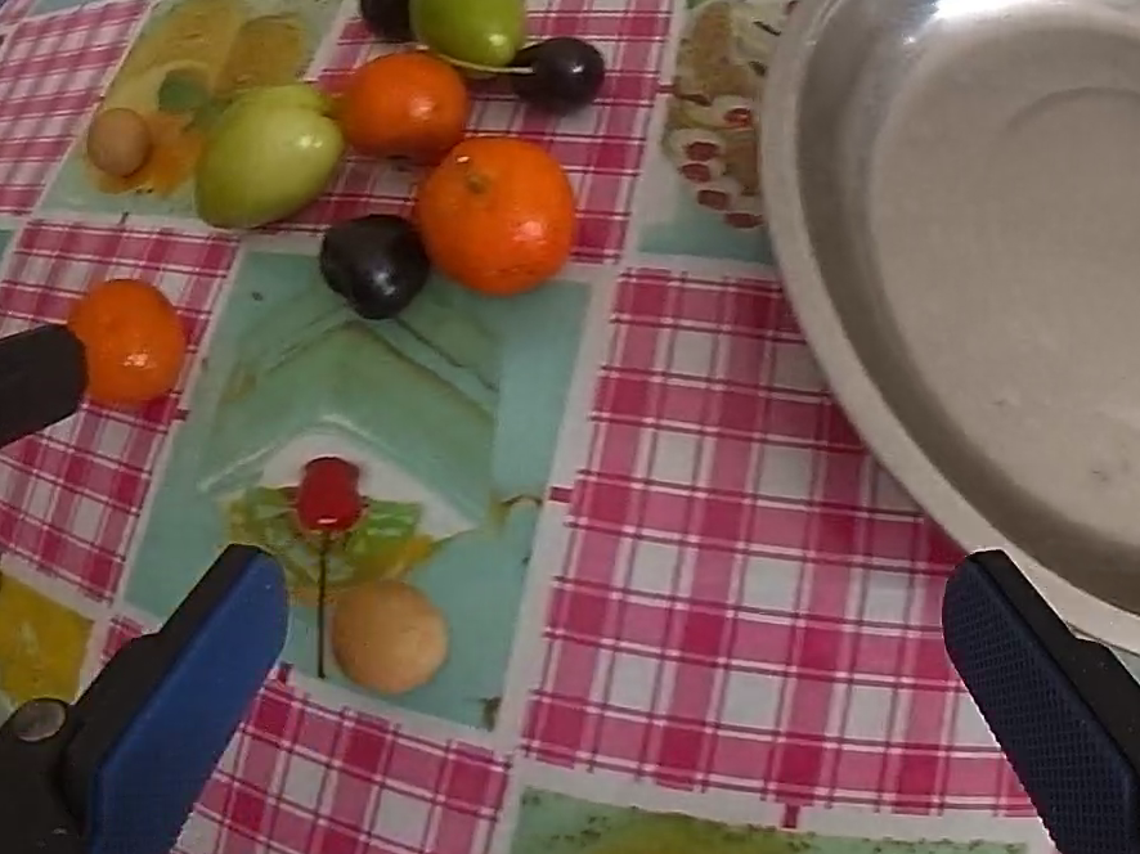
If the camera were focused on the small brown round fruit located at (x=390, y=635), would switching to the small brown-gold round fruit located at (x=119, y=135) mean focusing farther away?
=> Yes
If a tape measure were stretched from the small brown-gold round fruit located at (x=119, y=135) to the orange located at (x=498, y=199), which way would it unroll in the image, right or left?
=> Right
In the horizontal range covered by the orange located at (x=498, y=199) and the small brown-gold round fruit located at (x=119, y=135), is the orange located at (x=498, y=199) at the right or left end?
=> Right
